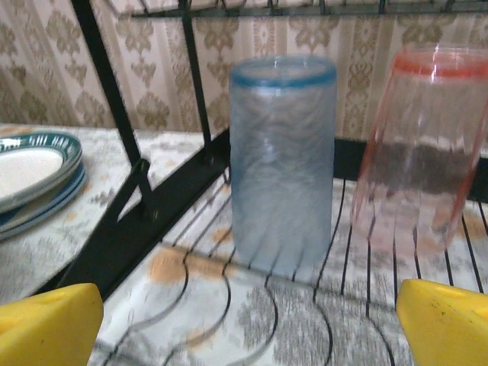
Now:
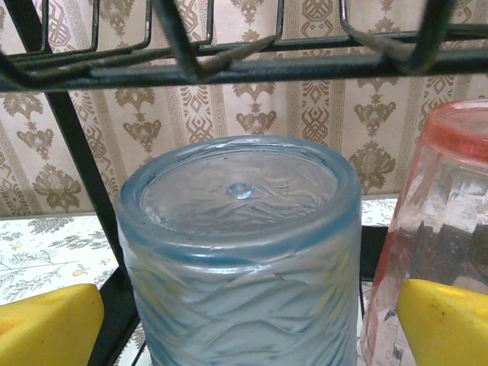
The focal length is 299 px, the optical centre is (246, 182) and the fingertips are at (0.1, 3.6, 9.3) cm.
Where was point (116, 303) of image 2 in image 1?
[197, 173]
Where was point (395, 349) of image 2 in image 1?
[370, 221]
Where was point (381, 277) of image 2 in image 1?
[362, 172]
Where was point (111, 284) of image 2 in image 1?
[195, 159]
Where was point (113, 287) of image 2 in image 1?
[197, 161]
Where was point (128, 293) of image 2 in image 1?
[206, 165]
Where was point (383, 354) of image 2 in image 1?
[362, 225]
